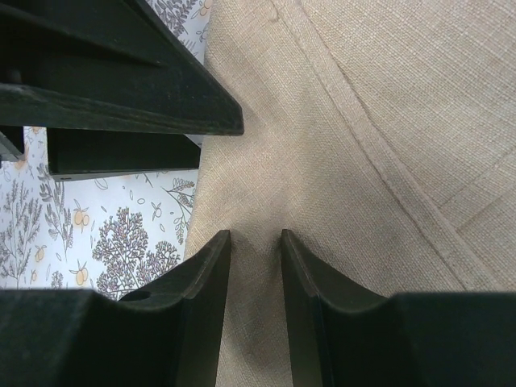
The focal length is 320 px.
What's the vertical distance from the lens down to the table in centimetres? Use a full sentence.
The lens's height over the table is 14.1 cm.
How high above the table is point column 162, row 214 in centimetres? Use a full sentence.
Point column 162, row 214 is 0.0 cm above the table.
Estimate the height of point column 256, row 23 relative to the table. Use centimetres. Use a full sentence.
Measured up from the table, point column 256, row 23 is at 3.1 cm.
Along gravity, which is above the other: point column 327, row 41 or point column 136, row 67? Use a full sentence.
The one that's higher is point column 136, row 67.
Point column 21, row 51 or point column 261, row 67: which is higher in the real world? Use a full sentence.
Of point column 21, row 51 and point column 261, row 67, point column 21, row 51 is higher.
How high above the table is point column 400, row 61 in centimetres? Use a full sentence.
Measured up from the table, point column 400, row 61 is at 1.5 cm.
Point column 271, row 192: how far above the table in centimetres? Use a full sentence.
Measured up from the table, point column 271, row 192 is at 1.6 cm.
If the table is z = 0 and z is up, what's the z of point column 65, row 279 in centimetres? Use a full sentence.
Measured up from the table, point column 65, row 279 is at 0.0 cm.
